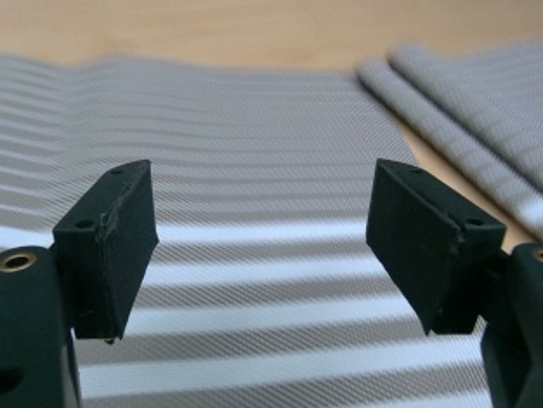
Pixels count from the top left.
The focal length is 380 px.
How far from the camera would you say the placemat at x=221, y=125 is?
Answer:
28.6cm
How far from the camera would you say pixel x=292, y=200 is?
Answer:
24.8cm
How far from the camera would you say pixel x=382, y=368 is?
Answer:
18.7cm
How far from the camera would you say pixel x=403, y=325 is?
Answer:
20.3cm
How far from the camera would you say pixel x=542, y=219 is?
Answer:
23.5cm
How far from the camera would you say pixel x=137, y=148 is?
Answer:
25.5cm
